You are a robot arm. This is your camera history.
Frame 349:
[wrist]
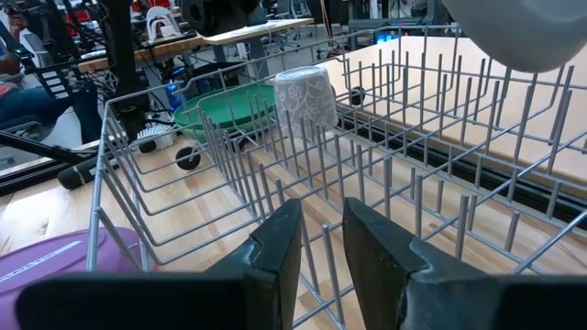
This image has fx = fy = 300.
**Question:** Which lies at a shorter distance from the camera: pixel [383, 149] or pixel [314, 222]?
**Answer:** pixel [314, 222]

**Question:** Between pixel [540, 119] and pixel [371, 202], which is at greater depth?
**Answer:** pixel [540, 119]

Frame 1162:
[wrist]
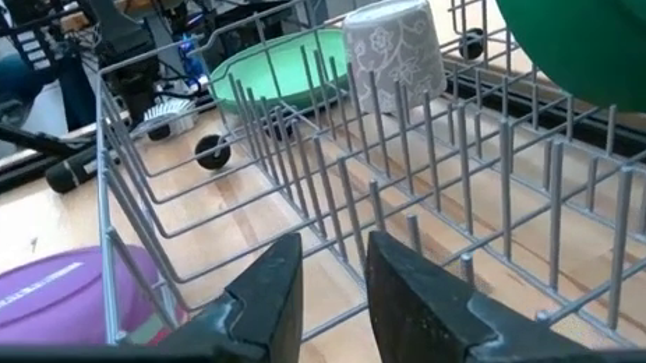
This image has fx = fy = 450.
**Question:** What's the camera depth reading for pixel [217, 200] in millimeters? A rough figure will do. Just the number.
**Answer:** 488

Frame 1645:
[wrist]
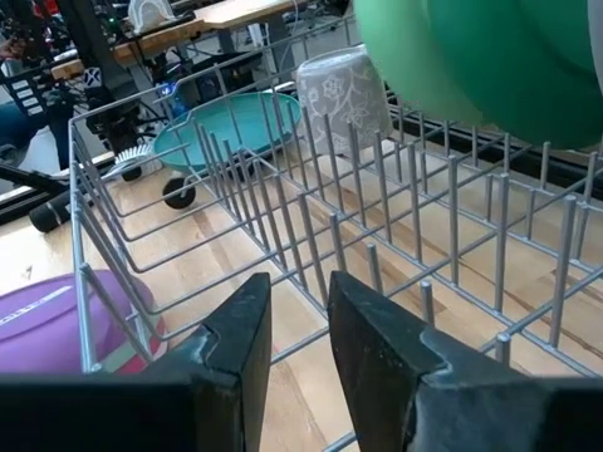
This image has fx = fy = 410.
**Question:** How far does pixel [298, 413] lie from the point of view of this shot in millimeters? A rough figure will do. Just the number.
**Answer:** 271

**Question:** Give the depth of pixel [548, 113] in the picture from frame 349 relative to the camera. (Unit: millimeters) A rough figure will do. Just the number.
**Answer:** 469

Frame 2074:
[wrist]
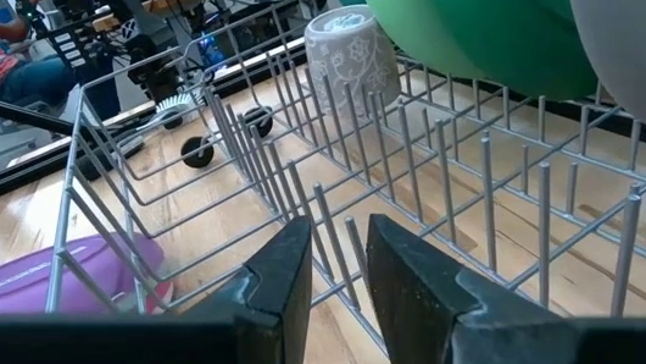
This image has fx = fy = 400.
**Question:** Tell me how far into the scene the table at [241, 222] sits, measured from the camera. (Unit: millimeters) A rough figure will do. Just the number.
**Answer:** 406

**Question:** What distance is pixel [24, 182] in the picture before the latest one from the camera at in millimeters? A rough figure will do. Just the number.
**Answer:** 646

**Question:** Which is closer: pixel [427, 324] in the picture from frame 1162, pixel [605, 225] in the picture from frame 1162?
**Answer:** pixel [427, 324] in the picture from frame 1162

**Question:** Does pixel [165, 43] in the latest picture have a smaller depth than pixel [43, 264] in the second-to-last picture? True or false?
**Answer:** False

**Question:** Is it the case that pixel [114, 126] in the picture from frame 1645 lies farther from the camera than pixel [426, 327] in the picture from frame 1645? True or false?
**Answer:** True

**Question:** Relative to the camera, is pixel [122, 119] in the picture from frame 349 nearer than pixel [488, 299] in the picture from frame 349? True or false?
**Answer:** False

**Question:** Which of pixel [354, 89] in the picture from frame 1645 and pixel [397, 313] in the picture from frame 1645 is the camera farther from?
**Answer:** pixel [354, 89] in the picture from frame 1645

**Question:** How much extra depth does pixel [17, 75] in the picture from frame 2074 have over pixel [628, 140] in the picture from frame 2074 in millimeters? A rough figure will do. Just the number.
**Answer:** 1974

